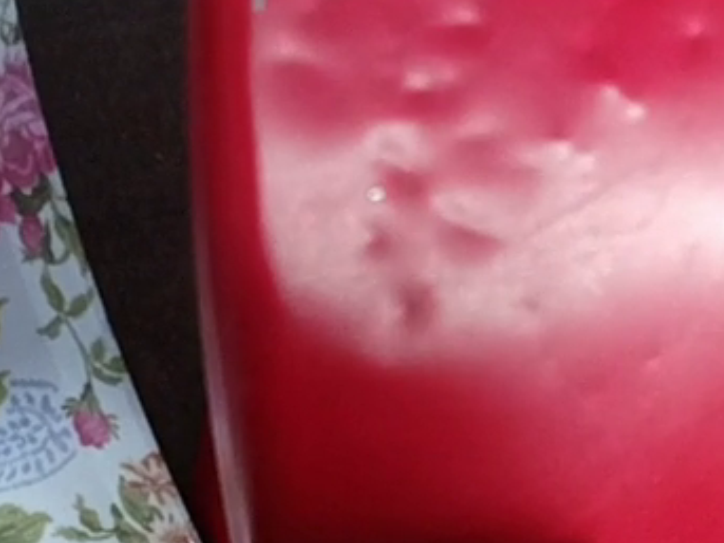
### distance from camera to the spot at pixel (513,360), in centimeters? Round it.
7 cm

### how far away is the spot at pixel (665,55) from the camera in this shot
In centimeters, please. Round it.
7 cm

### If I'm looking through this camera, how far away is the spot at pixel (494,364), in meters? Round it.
0.07 m

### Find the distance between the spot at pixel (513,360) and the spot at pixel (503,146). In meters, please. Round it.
0.02 m

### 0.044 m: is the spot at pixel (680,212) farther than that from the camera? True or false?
true

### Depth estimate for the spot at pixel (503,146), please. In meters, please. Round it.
0.06 m

